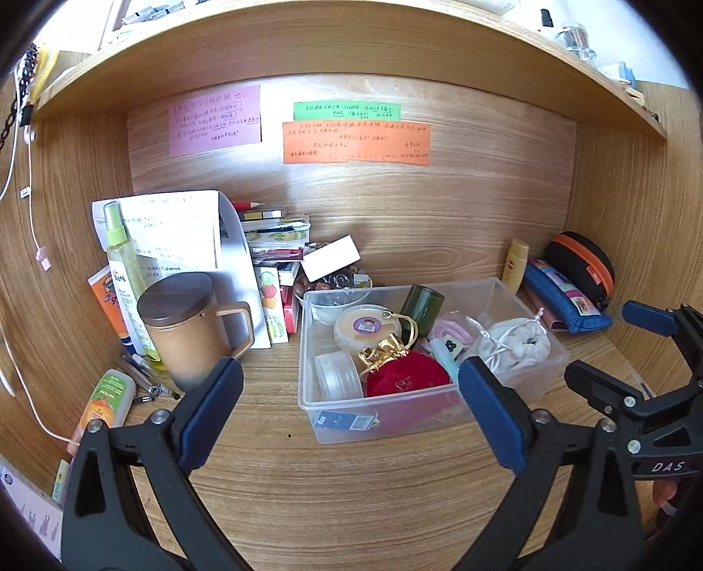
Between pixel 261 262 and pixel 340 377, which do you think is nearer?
pixel 340 377

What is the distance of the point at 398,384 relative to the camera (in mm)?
212

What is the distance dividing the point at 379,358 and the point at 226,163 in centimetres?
32.4

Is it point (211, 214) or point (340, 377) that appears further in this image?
point (340, 377)

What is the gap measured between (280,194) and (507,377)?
0.352 meters

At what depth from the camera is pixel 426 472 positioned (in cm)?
18.7

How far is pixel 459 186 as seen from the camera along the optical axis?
37.6 cm

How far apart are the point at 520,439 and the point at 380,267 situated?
37.8 cm

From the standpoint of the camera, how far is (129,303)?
224 mm

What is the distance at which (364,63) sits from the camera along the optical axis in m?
0.262

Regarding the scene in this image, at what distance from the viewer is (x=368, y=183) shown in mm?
365

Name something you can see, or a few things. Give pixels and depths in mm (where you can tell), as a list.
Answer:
- small orange-labelled bottle [106, 400]
- dark green jar [422, 305]: 284 mm
- white drawstring pouch [514, 343]: 201 mm
- spray bottle [121, 246]: 204 mm
- lidded brown mug [185, 325]: 211 mm
- red velvet pouch [409, 374]: 215 mm

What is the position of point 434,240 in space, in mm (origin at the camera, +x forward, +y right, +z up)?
(415, 133, 69)

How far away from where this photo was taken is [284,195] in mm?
360

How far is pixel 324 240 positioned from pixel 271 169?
13.2cm

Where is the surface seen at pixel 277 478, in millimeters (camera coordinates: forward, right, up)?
(182, -64, -168)

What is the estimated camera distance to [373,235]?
0.402 meters

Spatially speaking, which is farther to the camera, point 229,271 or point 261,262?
point 261,262
